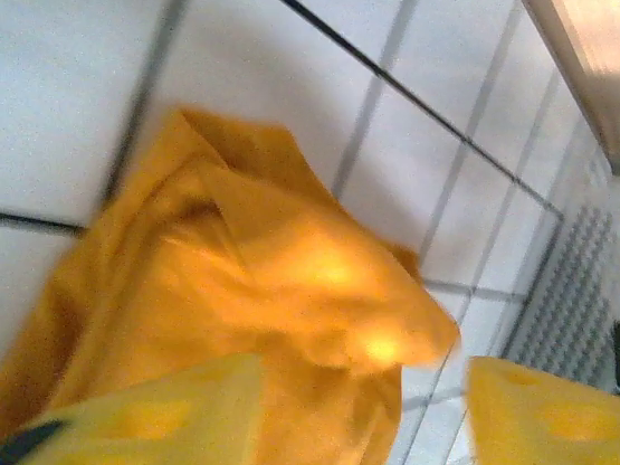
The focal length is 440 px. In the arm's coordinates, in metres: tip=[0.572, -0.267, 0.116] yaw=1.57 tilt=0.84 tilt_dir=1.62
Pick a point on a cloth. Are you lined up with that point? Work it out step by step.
Cloth: pixel (225, 252)
Going straight down, the gripper lands at: (165, 246)
Gap right in the picture ≈ 0.019 m
Gap up in the picture ≈ -0.008 m
Picture right, in the arm's axes = (cos(yaw), sin(yaw)) = (cos(1.57), sin(1.57)) = (0.001, 1.000)
Picture up, in the arm's axes = (-sin(yaw), cos(yaw)) = (-1.000, 0.001)
Move = gap right * picture right + gap up * picture up = 0.019 * (0.001, 1.000) + (-0.008) * (-1.000, 0.001) = (0.008, 0.019) m
Target = tip + move = (0.572, -0.267) + (0.008, 0.019) = (0.580, -0.248) m
Length of the move = sqrt(0.008^2 + 0.019^2) = 0.021 m
Lined up (within 0.02 m)? 0.021 >= 0.02, so no
